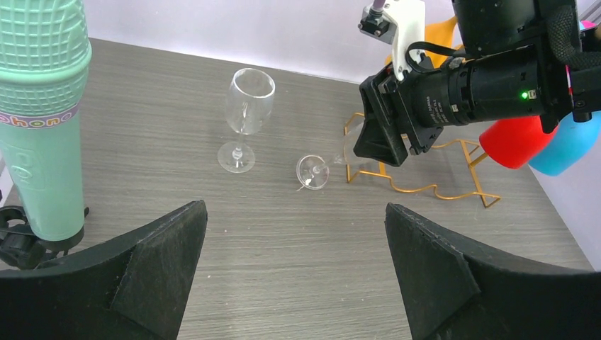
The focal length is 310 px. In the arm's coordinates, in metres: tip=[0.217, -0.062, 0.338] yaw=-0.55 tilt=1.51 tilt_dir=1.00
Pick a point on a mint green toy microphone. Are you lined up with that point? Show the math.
Mint green toy microphone: at (42, 120)
Spot straight below the gripper: (224, 327)
Error right in the image ≈ -0.117 m
Error up in the image ≈ 0.024 m
Image right, in the arm's axes = (cos(yaw), sin(yaw)) = (cos(-0.55), sin(-0.55)) = (0.853, -0.523)
Image up, in the arm's axes = (-sin(yaw), cos(yaw)) = (0.523, 0.853)
Move = error right × image right + error up × image up = -0.117 × (0.853, -0.523) + 0.024 × (0.523, 0.853) = (-0.087, 0.082) m
Target = tip + move = (0.217, -0.062) + (-0.087, 0.082) = (0.130, 0.020) m
Length of the move = √((-0.087)² + 0.082²) = 0.120 m
Lined up (within 0.02 m)? 0.120 ≥ 0.02, so no
